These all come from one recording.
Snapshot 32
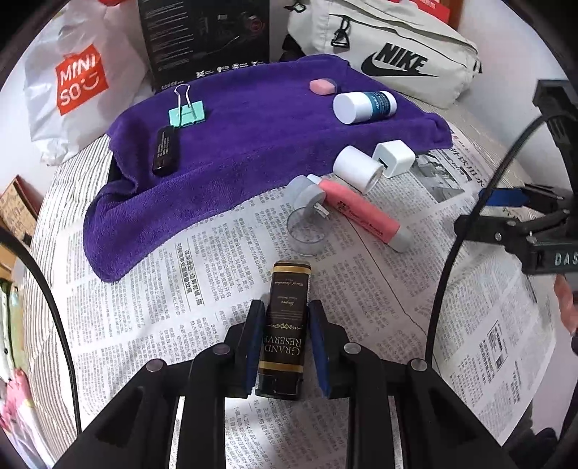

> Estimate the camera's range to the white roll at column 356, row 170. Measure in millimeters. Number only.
150
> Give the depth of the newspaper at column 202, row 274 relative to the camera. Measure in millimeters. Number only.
136
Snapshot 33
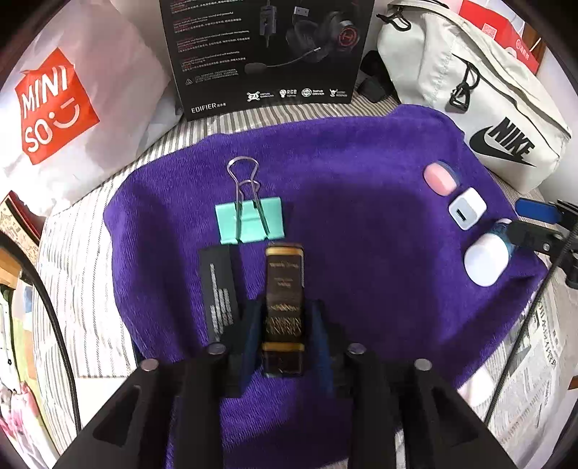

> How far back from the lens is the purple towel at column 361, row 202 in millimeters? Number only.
161
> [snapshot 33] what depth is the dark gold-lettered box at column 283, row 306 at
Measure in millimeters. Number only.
118
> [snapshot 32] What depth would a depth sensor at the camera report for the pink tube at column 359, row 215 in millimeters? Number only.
145
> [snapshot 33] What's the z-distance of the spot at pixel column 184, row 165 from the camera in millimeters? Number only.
138
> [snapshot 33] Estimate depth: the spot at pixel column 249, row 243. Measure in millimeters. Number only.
143
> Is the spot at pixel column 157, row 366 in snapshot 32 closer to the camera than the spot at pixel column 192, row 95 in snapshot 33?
yes
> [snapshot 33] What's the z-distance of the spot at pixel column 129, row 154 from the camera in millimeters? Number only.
169
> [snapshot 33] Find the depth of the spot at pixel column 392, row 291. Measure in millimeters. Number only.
133
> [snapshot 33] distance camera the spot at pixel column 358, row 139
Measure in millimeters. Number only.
171
